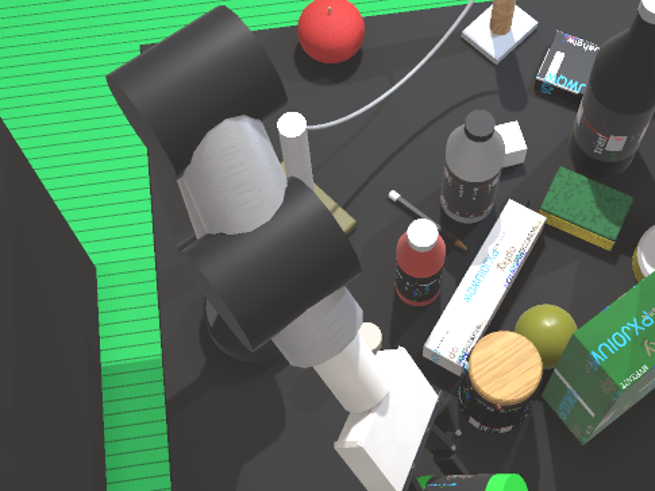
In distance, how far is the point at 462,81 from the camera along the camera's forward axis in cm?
134.9

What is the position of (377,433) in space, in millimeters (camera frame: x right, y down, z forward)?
(36, 134, 829)

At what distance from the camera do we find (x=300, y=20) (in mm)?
1325

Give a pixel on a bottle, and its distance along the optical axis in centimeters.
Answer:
(472,167), 115.8 centimeters

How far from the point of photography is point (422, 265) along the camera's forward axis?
45.00 inches

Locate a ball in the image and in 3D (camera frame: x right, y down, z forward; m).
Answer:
(547, 331), at (0.223, 0.087, 1.162)

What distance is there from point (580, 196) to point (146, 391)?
962 mm

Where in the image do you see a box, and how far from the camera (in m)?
[640, 340], 1.000 m

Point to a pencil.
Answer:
(420, 213)

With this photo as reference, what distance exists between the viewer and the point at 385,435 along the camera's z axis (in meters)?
0.837

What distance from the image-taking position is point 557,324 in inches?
45.85

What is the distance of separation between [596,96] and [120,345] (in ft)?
3.569

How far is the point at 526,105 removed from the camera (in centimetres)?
133.3

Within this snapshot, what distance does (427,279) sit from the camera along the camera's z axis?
46.16 inches

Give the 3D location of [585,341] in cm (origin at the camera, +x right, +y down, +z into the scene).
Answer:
(22.5, 8.4, 100.2)

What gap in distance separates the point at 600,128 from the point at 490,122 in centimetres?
14.9

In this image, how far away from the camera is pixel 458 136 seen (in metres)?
1.155
